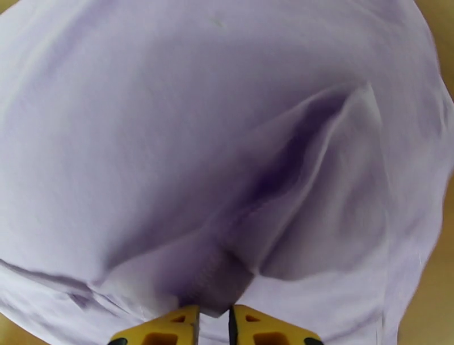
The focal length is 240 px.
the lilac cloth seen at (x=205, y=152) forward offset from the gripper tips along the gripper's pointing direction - 5 cm
